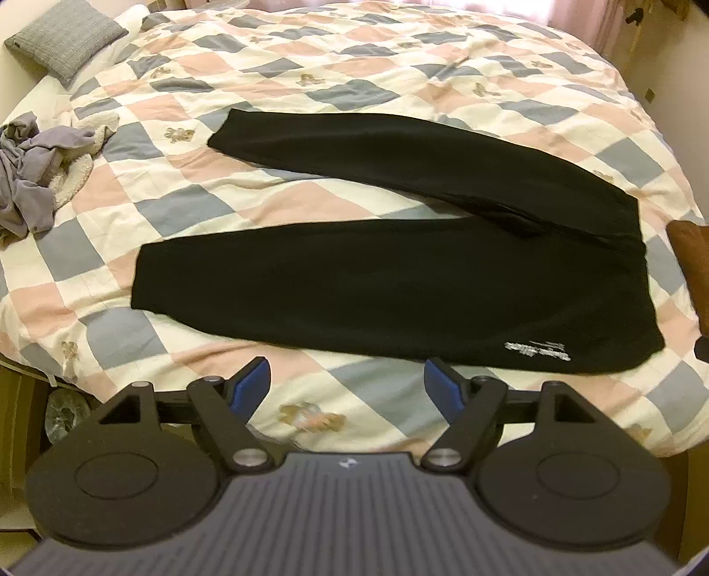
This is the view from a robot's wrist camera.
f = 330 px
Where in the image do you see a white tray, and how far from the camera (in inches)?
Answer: There isn't a white tray in this view.
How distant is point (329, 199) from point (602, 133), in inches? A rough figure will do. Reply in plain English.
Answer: The Euclidean distance from point (602, 133) to point (329, 199) measures 26 in.
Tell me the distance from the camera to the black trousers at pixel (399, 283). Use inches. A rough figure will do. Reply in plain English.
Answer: Seen from the camera, the black trousers at pixel (399, 283) lie at a depth of 17 in.
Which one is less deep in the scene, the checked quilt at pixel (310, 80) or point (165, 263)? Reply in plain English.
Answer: In the depth comparison of the checked quilt at pixel (310, 80) and point (165, 263), the closer one is point (165, 263).
